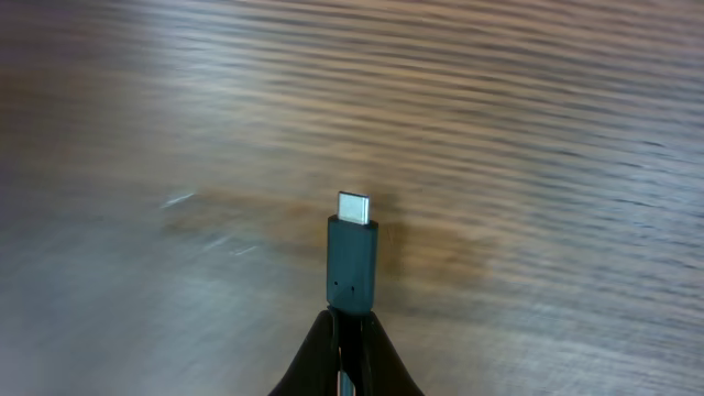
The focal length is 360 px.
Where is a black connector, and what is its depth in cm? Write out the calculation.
Position in the image: (353, 230)
Opposite edges: (350, 313), (353, 195)
Apparent size = √((353 - 350)² + (313 - 195)²) = 118 px
True size ≈ 2.9 cm
Distance = focal length · true size / apparent size = 360 · 2.9 / 118 = 8.8 cm
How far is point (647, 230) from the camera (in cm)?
9.1
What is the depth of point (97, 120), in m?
0.094
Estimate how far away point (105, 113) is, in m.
0.093
